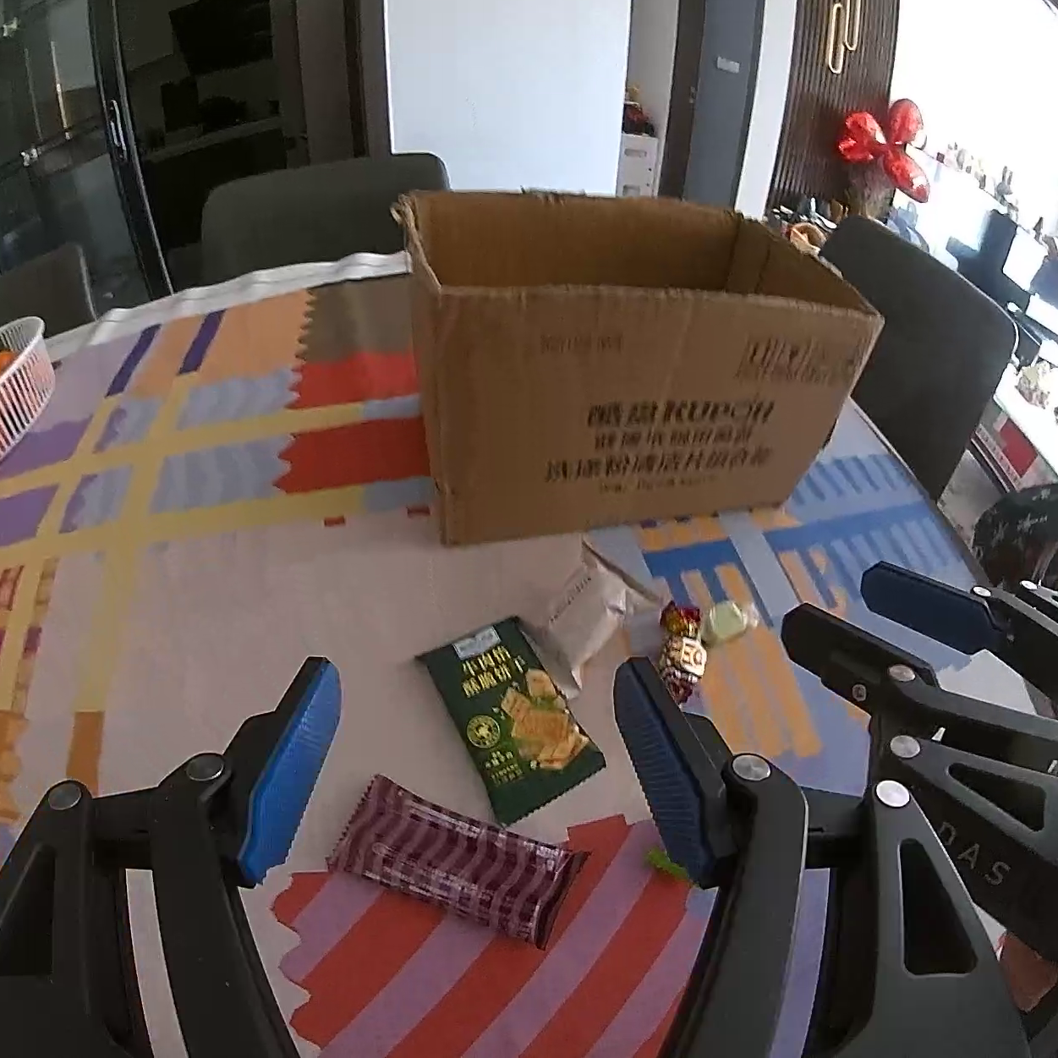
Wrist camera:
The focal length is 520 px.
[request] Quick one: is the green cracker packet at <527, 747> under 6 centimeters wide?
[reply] yes
